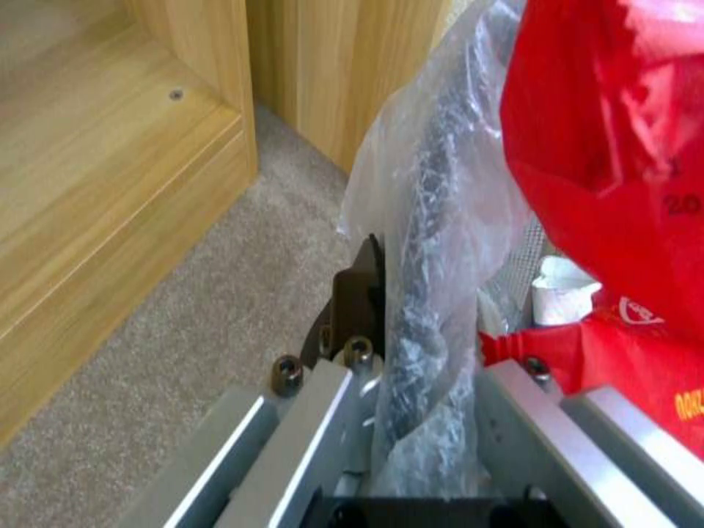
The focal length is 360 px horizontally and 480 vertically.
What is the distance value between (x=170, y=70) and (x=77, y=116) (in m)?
0.104

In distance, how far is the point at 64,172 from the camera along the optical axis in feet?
1.119

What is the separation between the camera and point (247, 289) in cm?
42.1

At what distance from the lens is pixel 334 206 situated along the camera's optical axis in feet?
1.599

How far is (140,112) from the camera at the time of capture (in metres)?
0.385

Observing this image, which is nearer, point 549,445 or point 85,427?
point 549,445

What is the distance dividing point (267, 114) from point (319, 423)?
0.517 m

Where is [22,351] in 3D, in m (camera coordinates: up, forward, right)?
(-0.053, 0.296, -0.274)

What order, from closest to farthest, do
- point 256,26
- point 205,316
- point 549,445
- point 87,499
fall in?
1. point 549,445
2. point 87,499
3. point 205,316
4. point 256,26

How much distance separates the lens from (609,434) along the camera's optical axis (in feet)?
0.243

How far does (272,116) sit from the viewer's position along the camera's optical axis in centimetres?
53.8

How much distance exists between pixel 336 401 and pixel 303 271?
36.4 cm

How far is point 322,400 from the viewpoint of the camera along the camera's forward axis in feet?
0.268

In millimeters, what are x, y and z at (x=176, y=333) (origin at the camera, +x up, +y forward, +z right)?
(-54, 386, -188)

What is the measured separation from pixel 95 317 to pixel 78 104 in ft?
0.574

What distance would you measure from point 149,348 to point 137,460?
0.085 m

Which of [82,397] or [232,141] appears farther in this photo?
[232,141]

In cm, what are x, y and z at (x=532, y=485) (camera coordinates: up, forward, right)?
(-3.5, 7.5, 3.9)

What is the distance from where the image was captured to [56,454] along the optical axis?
1.064 feet

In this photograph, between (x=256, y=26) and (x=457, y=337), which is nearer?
(x=457, y=337)

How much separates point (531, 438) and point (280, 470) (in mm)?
51

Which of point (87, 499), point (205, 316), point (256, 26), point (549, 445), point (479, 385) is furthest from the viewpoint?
point (256, 26)

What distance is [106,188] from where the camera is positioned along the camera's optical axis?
13.42 inches
